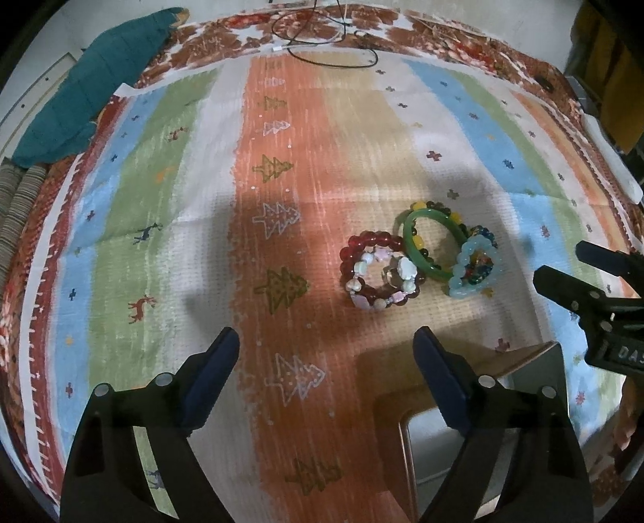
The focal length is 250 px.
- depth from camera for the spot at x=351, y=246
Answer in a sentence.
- The spot at x=351, y=246 sits 21.1 centimeters from the camera.
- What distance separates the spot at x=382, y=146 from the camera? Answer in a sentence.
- The camera is separated from the spot at x=382, y=146 by 26.1 centimeters.
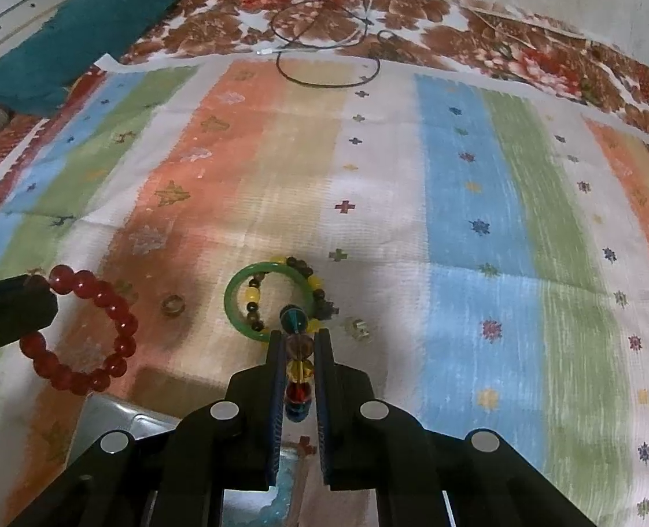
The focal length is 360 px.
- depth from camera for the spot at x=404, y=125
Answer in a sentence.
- The spot at x=404, y=125 sits 44.1 centimeters from the camera.
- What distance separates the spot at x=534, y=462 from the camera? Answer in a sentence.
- The camera is separated from the spot at x=534, y=462 by 21.0 centimeters.
